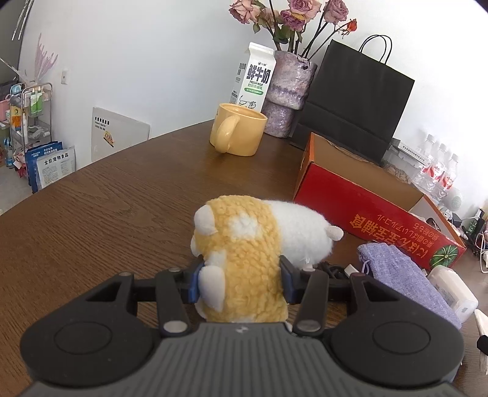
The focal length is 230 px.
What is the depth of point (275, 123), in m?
0.595
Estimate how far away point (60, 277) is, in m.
0.125
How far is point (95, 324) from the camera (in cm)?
5.1
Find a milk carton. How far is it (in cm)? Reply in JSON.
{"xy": [255, 72], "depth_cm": 49.1}
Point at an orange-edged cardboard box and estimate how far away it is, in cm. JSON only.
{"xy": [354, 193], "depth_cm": 26.6}
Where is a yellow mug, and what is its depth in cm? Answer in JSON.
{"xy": [238, 129], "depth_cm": 37.5}
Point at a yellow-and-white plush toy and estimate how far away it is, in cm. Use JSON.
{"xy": [241, 236], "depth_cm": 13.2}
